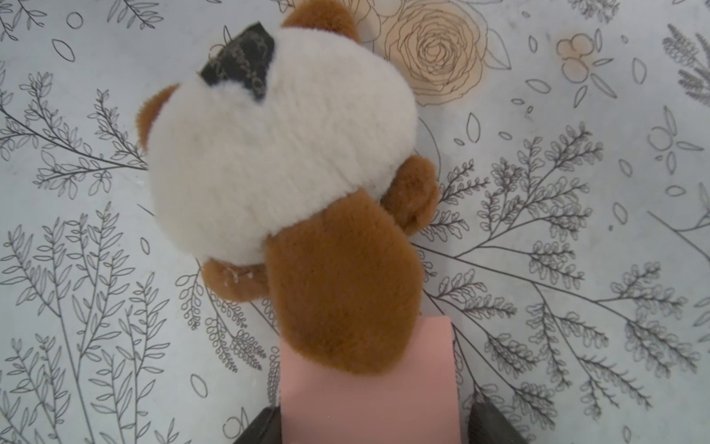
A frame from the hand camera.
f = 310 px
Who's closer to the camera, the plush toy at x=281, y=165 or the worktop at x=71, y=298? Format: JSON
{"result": "plush toy"}
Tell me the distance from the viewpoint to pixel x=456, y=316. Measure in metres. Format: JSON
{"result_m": 0.097}
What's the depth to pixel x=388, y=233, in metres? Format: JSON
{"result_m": 0.077}
